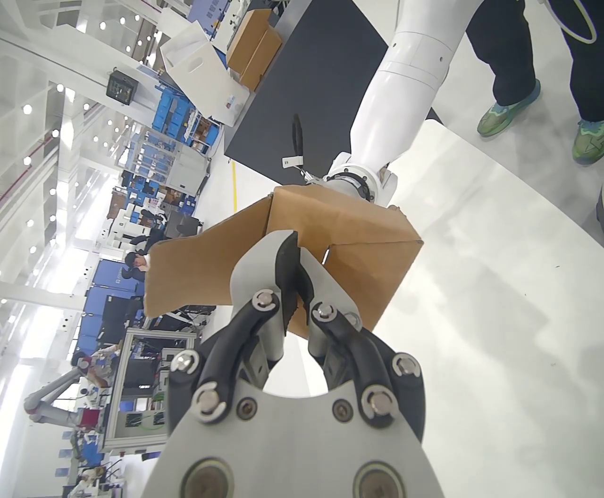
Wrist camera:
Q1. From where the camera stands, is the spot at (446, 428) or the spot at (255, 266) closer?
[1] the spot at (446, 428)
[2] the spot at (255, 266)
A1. 2

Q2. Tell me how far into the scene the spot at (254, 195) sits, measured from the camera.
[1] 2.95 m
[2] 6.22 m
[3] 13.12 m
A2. 1

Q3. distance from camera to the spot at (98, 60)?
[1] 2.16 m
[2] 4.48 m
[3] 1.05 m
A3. 2

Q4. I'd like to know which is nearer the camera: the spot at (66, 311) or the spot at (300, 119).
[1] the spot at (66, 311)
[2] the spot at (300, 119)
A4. 2

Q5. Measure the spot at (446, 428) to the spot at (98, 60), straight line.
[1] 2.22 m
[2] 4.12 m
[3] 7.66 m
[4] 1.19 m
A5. 3

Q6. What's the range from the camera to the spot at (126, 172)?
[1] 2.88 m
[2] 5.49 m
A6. 2

